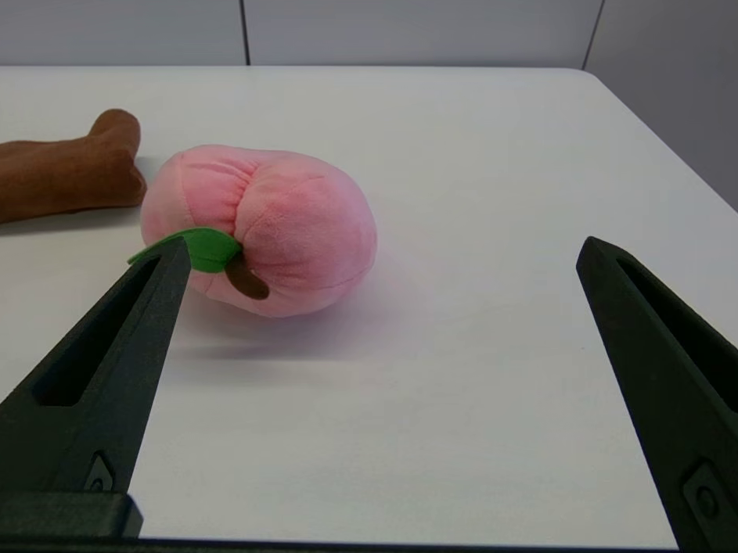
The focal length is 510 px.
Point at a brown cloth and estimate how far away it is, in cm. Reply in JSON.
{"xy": [19, 180], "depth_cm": 32.2}
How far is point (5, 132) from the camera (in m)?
0.46
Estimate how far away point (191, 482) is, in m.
0.20
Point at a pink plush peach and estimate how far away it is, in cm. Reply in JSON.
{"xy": [269, 195], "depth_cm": 21.5}
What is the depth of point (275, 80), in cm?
55.2
